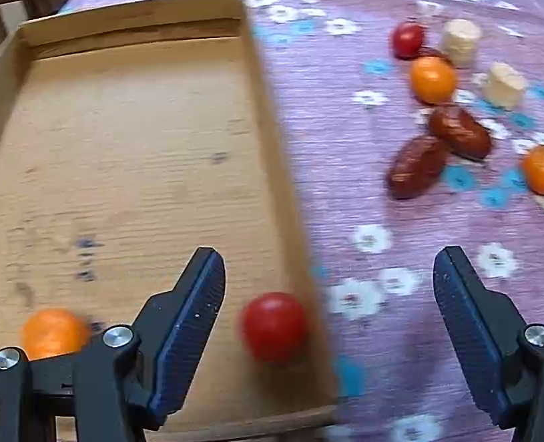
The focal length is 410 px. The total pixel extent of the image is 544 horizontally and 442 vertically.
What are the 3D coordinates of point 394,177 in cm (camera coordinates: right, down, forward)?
(6.8, -2.3, 22.1)

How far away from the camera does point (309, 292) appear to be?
17.8cm

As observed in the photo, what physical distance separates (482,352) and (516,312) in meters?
0.014

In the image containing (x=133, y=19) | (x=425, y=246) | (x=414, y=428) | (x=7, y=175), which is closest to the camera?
(x=414, y=428)

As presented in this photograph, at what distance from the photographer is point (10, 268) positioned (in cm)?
20.4

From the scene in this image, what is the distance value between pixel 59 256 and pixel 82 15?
20.6cm

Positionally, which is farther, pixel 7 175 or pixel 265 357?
pixel 7 175

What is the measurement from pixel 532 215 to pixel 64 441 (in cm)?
28.9

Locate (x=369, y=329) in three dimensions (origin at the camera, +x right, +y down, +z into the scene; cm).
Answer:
(4.6, 5.4, 19.3)

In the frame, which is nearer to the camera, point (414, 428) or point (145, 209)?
point (414, 428)

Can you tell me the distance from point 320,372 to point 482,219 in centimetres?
13.0

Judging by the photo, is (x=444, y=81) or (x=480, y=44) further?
(x=480, y=44)

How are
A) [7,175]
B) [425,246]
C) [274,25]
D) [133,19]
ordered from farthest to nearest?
[274,25] > [133,19] > [7,175] > [425,246]

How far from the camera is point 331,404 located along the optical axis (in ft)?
0.482

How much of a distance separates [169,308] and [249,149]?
0.560ft

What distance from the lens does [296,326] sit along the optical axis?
17.2 centimetres

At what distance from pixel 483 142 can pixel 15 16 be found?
1760 millimetres

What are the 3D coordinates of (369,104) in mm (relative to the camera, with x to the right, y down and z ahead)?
(68, -81, 276)

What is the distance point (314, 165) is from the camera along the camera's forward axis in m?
0.249

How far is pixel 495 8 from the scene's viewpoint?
34.2 centimetres

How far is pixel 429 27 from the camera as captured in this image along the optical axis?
0.323 m

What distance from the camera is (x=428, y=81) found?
0.255 m

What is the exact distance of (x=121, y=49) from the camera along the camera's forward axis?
0.315 m
